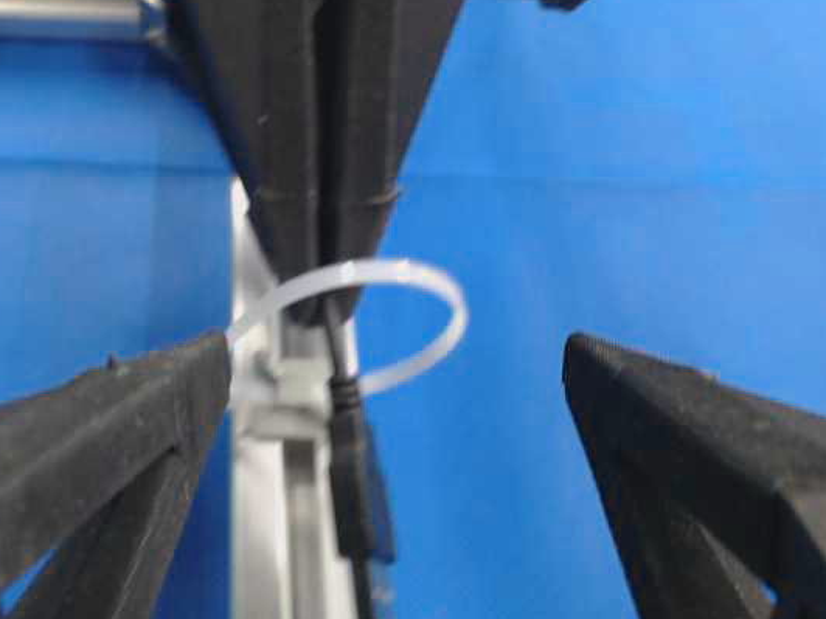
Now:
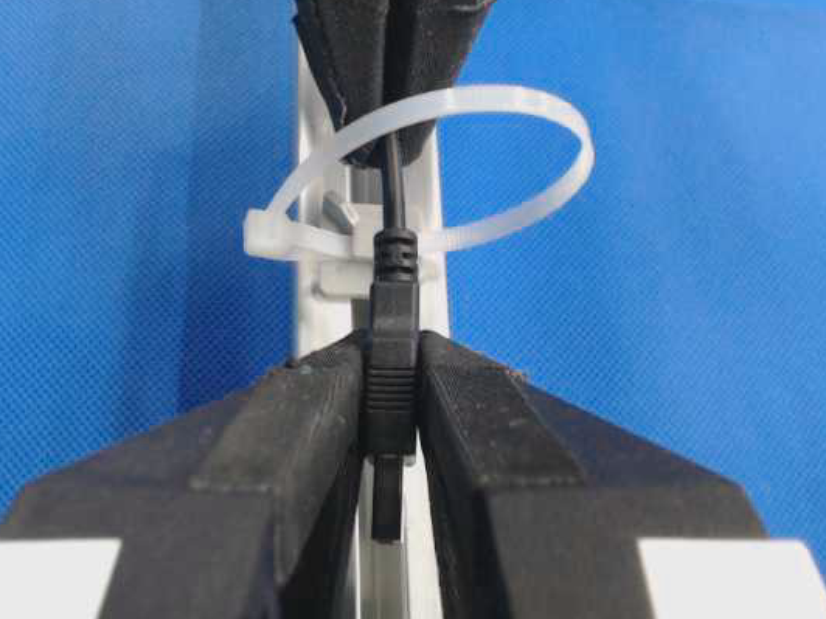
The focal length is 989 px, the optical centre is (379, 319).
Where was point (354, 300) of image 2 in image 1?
[284, 440]
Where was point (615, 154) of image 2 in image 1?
[516, 318]
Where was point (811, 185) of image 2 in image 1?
[687, 340]
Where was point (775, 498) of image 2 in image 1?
hidden
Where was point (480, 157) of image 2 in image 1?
[398, 323]
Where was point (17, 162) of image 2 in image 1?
out of view
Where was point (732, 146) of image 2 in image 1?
[617, 309]
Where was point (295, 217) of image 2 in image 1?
[231, 372]
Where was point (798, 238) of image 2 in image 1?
hidden
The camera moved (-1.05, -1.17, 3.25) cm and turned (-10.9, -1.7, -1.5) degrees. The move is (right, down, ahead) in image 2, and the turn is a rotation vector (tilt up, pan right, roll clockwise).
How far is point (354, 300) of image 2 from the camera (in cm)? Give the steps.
Same point in image 1: (284, 440)
Lens distortion: small
With the camera's turn undone = (284, 440) rotated by (10.9, 1.7, 1.5) degrees = (313, 249)
Disparity in y = 249 - 300 = -51 px
Pixels from centre = 249 - 319 = -70 px
Depth = (focal length * move down - pixels from centre * move ahead) / disparity = (989 * (-1.17) - (-70) * 3.25) / (-51) = (-1157.13 - (-227.5)) / (-51) = -929.63 / (-51) = 18.2 cm
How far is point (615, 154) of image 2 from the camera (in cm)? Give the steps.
Same point in image 1: (516, 318)
Lens distortion: small
With the camera's turn undone = (516, 318) rotated by (10.9, 1.7, 1.5) degrees = (551, 131)
Disparity in x = 551 - 615 = -64 px
Pixels from centre = 551 - 379 = 172 px
Depth = (focal length * move right - pixels from centre * move ahead) / disparity = (989 * (-1.05) - 172 * 3.25) / (-64) = (-1038.45 - 559) / (-64) = -1597.45 / (-64) = 25.0 cm
